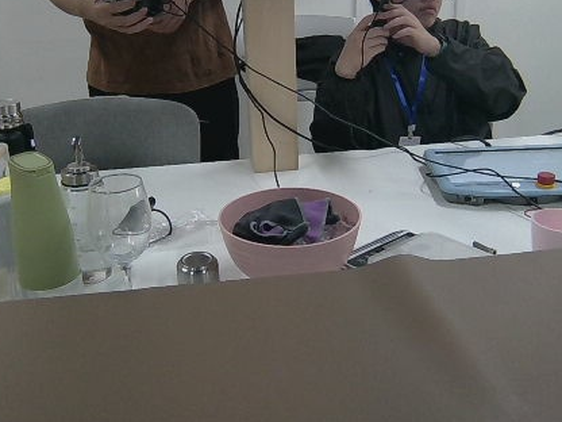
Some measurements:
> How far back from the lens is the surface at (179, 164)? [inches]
roughly 54.5 inches
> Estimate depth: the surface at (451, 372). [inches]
roughly 21.7 inches
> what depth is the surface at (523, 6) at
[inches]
roughly 102.0 inches
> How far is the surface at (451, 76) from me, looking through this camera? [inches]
roughly 54.8 inches
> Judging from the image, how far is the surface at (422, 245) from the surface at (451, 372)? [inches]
roughly 14.3 inches
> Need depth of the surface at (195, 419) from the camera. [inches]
roughly 19.9 inches
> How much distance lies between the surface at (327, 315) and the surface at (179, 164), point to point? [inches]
roughly 32.6 inches
